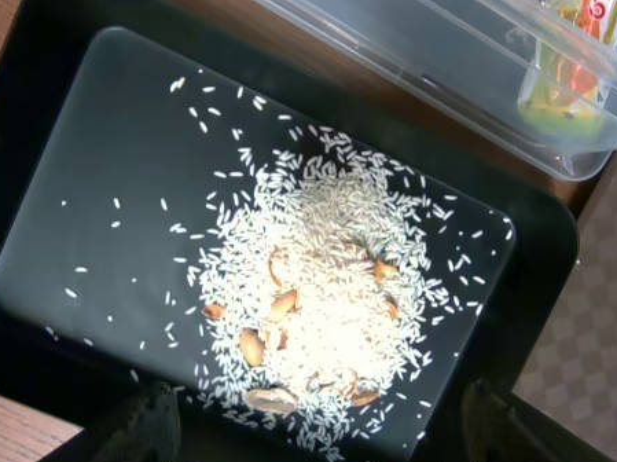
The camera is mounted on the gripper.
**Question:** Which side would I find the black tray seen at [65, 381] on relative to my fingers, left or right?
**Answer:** left

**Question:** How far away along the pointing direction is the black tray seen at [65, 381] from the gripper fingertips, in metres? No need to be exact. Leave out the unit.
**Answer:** 0.10

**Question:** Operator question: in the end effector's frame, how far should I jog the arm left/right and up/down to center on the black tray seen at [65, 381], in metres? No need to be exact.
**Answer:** 0.13 to the left; 0.09 down

